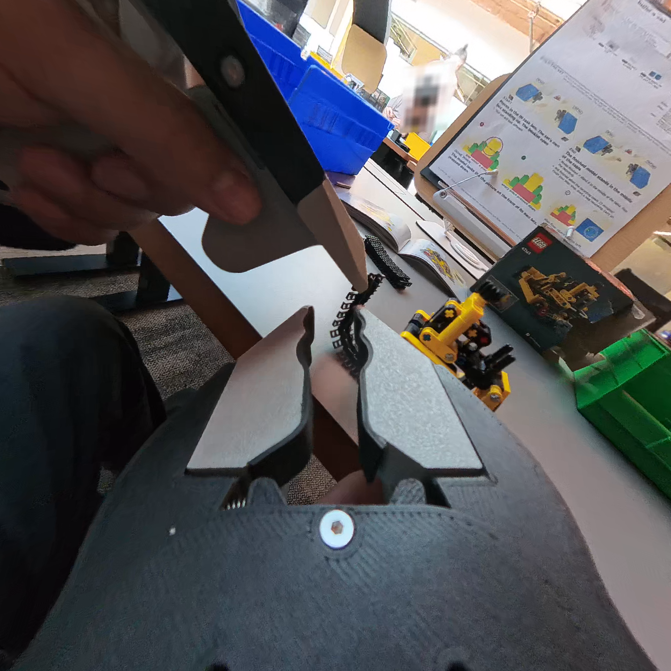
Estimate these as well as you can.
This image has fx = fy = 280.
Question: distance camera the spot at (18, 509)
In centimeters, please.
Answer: Approx. 19.8 centimeters.

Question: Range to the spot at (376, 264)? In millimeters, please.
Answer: Approx. 306 millimeters.

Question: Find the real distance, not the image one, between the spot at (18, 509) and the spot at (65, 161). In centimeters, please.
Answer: Approx. 24.8 centimeters.

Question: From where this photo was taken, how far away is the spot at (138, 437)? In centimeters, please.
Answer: Approx. 40.1 centimeters.

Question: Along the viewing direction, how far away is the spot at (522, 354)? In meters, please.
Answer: Approx. 0.373 meters.

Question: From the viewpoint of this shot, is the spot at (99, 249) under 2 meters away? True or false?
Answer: True.

